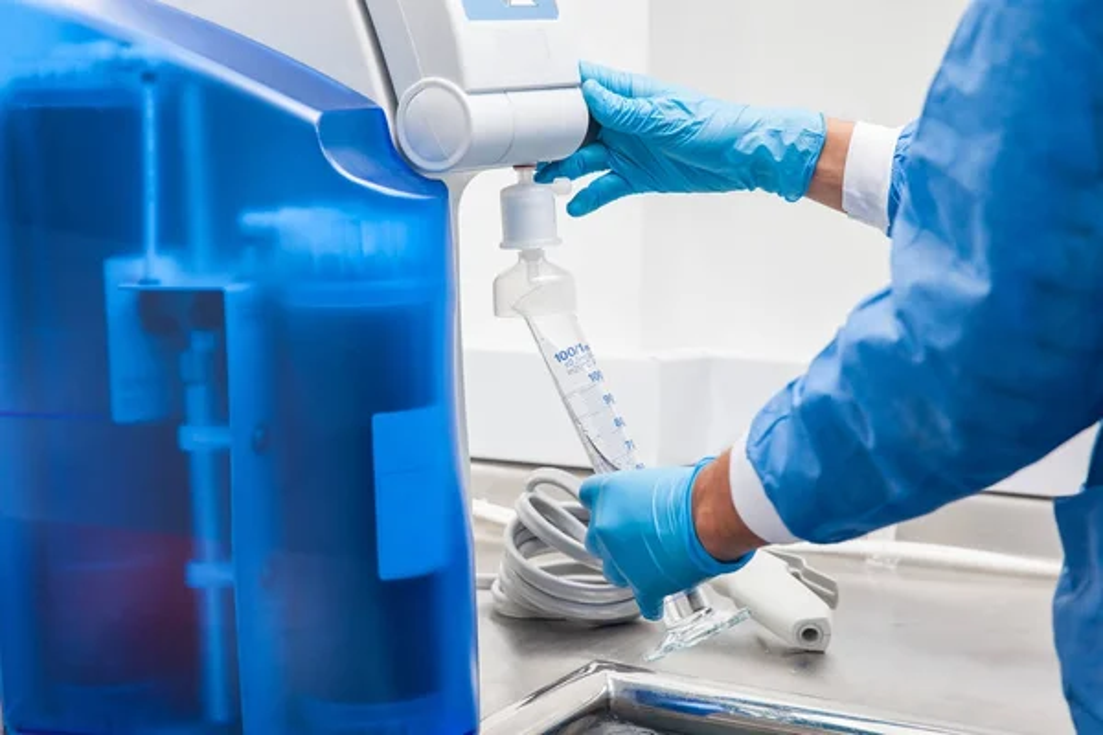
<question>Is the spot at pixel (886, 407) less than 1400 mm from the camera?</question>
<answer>Yes</answer>
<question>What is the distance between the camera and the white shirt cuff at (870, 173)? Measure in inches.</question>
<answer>That's 60.5 in.</answer>
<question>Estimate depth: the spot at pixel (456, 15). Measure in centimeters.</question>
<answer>It's 119.8 cm away.</answer>
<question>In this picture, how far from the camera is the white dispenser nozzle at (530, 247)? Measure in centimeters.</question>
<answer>Estimated at 128.3 cm.</answer>
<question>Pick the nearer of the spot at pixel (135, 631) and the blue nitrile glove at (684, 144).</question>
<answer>Pretty sure it's the spot at pixel (135, 631).</answer>
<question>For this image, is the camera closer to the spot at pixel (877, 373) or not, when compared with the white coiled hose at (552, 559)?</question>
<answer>Yes</answer>
